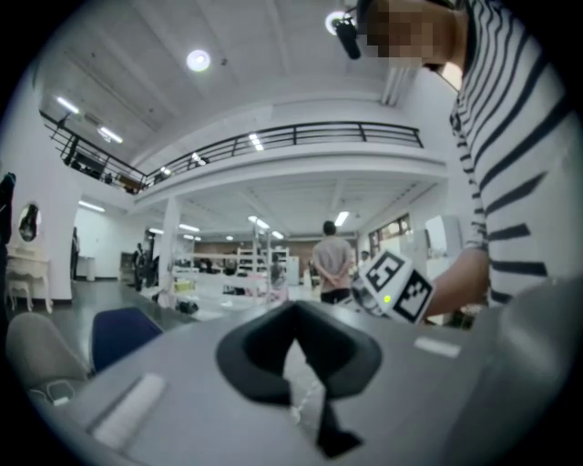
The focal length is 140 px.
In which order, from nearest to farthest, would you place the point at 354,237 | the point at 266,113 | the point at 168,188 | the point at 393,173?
the point at 393,173
the point at 168,188
the point at 266,113
the point at 354,237

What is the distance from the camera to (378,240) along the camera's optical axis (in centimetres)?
500.8

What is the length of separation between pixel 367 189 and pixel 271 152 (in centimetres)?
217.4

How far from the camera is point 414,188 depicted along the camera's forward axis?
7.775ft

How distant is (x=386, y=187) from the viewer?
2.588m

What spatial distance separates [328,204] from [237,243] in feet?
16.168

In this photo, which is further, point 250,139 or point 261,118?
point 261,118

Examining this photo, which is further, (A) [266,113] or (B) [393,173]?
(A) [266,113]

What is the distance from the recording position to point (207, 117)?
2.718m

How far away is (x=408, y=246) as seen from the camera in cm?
230.8

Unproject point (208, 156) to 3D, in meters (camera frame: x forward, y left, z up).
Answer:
(2.639, 1.971, 1.804)

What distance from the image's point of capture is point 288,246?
21.688ft

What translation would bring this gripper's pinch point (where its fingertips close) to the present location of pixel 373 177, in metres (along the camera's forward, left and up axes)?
(1.675, -1.196, 0.882)

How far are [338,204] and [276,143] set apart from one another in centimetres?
216.5

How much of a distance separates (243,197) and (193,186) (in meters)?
1.003

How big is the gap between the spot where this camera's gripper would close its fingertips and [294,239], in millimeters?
6448

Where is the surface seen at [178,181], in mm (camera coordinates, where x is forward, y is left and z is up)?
(2198, 2326, 1054)

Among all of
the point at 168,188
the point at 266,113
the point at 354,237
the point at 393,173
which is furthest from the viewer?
the point at 354,237

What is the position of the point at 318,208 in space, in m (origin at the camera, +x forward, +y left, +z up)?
(3.767, -0.712, 0.692)

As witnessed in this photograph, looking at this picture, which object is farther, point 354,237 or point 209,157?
point 354,237

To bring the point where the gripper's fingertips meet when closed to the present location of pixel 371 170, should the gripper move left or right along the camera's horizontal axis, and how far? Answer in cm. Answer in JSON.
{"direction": "right", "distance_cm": 107.9}

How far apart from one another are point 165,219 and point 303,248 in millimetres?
5378

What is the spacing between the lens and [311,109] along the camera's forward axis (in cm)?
242.6

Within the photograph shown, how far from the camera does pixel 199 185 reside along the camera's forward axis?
213.6 cm

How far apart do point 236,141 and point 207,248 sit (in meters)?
6.221

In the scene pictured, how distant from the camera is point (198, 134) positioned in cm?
395.0

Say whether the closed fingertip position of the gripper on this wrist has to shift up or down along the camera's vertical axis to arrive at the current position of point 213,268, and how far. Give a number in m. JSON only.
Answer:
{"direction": "down", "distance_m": 1.967}
